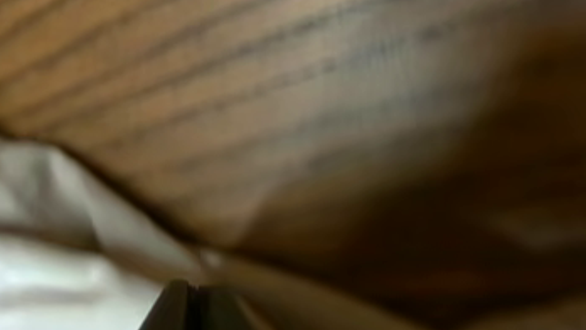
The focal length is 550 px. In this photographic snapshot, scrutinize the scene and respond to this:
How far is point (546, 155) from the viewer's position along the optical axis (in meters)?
0.107

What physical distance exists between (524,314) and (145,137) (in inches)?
3.37

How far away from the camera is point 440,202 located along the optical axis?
0.114m

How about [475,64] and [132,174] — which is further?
[132,174]

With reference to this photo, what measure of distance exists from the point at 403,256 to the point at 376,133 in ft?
0.085

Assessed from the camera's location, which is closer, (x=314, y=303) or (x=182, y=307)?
(x=182, y=307)

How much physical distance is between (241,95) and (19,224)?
63 mm

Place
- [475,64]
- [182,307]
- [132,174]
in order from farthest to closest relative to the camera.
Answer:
[132,174] → [475,64] → [182,307]

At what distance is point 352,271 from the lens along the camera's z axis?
0.402ft

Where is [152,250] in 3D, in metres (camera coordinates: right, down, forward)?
(-0.032, 0.019, 0.123)

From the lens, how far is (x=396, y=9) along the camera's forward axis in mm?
106

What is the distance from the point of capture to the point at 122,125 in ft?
0.419

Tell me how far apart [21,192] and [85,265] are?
0.082 ft

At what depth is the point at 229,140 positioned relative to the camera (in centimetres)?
12.2

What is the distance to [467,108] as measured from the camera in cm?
10.8

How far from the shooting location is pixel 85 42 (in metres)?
0.125

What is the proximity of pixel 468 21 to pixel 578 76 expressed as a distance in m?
0.020

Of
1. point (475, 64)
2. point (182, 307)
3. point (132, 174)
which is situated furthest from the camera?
point (132, 174)

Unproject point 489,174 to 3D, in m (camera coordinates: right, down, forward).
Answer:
(0.036, 0.001, 0.111)

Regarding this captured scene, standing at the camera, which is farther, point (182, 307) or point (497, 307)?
point (497, 307)

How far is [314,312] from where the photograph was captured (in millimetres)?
117

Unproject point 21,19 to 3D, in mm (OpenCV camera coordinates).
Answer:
(-69, -37, 128)
